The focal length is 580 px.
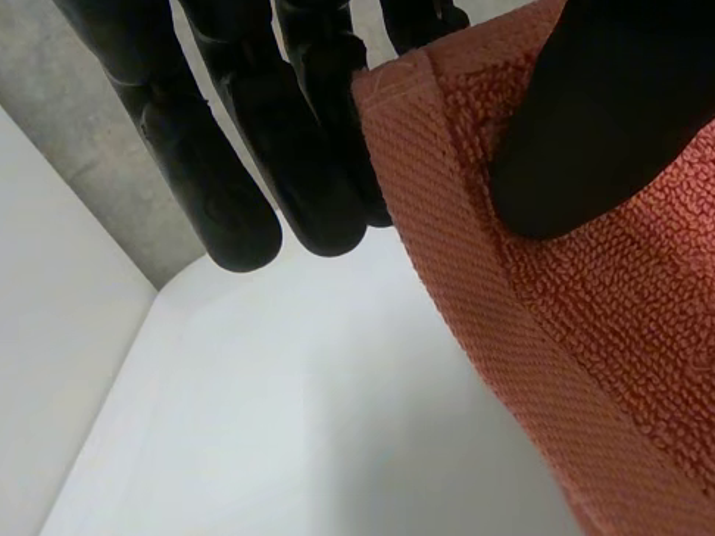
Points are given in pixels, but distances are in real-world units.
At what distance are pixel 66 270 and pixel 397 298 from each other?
1.045 feet

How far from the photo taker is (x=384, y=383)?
0.892 feet

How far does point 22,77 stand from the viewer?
0.550 metres

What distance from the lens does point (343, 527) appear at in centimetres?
21.1

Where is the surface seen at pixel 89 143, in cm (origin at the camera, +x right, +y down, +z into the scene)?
(-26.2, -12.2, 58.0)

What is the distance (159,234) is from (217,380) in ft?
0.982

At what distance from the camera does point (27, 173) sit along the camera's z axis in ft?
1.733

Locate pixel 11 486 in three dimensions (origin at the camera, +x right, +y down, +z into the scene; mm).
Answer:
(-196, 124, 340)

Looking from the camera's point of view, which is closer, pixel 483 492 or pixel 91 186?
pixel 483 492

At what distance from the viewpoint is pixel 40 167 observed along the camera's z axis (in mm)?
552

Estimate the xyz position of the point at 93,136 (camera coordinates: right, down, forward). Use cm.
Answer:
(-25.7, -12.9, 57.7)

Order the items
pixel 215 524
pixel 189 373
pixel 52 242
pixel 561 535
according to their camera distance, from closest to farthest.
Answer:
pixel 561 535, pixel 215 524, pixel 189 373, pixel 52 242

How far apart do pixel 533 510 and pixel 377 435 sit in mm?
82

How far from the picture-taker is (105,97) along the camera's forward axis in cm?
56.5

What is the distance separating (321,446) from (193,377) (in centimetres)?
16.4

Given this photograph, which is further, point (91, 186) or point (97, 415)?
point (91, 186)

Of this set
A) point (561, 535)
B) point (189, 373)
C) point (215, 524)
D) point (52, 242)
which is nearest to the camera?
point (561, 535)

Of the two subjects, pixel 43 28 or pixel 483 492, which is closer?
pixel 483 492

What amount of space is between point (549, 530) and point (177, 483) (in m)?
0.199

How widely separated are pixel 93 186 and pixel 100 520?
0.381 m

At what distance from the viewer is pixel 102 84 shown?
22.05 inches

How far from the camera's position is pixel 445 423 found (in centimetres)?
22.7

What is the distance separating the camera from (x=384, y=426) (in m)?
0.245
